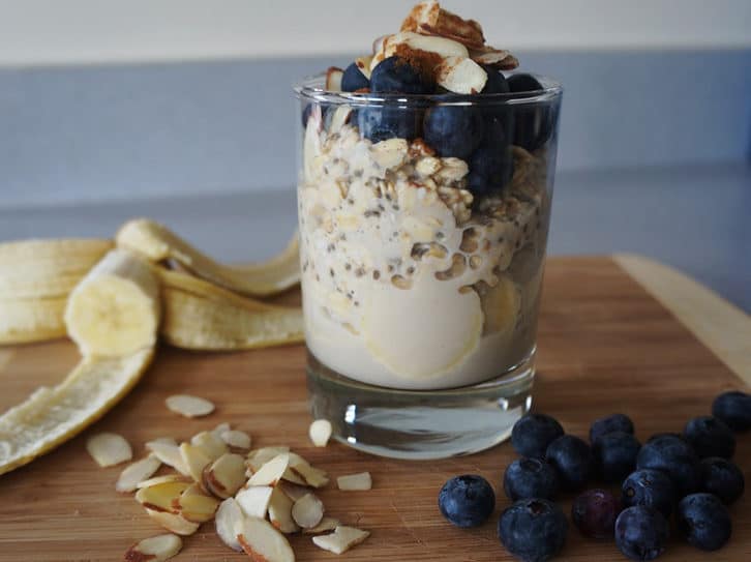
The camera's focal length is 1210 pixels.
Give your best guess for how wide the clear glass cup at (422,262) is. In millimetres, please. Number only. 66
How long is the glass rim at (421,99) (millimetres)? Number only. 71
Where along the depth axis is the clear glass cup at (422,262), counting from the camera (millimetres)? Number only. 327
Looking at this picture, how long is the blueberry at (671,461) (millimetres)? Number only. 18
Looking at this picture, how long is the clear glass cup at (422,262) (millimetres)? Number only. 100
